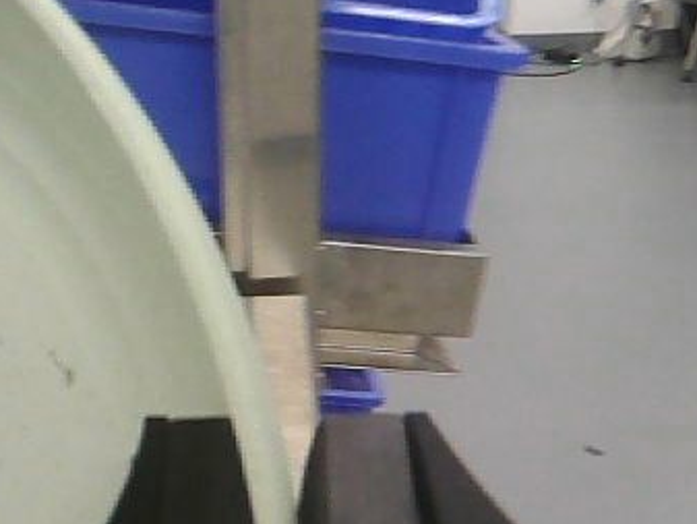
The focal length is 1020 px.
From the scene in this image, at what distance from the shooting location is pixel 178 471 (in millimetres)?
100

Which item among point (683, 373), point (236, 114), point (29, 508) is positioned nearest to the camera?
point (29, 508)

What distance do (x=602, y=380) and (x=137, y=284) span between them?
6.217ft

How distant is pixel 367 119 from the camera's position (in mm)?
689

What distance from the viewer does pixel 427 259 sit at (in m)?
0.709

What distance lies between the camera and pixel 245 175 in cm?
62.9

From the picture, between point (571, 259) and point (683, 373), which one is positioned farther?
point (571, 259)

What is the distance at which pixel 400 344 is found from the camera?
75.1 cm

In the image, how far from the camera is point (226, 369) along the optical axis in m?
0.104

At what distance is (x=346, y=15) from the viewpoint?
0.653 meters

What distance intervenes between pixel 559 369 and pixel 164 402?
1915 millimetres

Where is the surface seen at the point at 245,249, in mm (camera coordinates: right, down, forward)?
(-66, -8, 648)

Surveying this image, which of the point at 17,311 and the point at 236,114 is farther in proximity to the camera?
the point at 236,114

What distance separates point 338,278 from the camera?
2.312 feet

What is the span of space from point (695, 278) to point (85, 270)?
7.763 ft

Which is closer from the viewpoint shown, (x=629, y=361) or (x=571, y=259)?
(x=629, y=361)

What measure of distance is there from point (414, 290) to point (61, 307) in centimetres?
58.3

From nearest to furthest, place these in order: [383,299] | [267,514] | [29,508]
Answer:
[267,514], [29,508], [383,299]

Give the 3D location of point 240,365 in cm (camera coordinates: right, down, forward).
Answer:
(-1.1, 1.0, 10.4)

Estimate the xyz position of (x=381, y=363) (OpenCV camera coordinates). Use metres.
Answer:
(0.024, 0.073, 0.746)

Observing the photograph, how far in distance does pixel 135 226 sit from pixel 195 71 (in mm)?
564

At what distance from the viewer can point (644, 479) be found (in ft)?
5.425

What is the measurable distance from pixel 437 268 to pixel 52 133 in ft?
1.935
